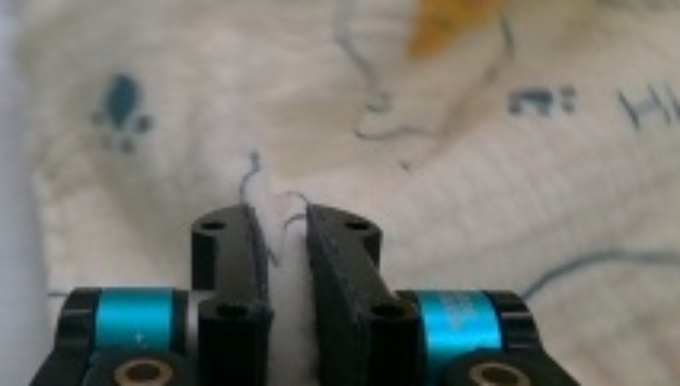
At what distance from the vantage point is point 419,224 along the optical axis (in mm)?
137

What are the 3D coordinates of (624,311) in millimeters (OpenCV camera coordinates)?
(47, 20, 126)

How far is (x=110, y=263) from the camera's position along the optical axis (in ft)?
0.414

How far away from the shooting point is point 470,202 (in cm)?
14.1

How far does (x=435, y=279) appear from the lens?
129mm

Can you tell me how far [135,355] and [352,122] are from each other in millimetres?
101

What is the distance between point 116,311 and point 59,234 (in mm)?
55

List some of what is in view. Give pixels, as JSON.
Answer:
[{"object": "cloth", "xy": [493, 170]}]

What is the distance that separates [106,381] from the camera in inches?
2.62

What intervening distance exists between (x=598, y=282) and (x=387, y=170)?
0.150ft

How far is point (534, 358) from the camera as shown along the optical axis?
81 millimetres

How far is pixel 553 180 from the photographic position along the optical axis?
0.144m

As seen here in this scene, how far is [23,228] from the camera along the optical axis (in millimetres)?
135

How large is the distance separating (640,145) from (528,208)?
30 mm

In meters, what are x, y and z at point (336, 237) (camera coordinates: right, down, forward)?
(-0.001, 0.006, 0.099)

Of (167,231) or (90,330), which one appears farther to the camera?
(167,231)
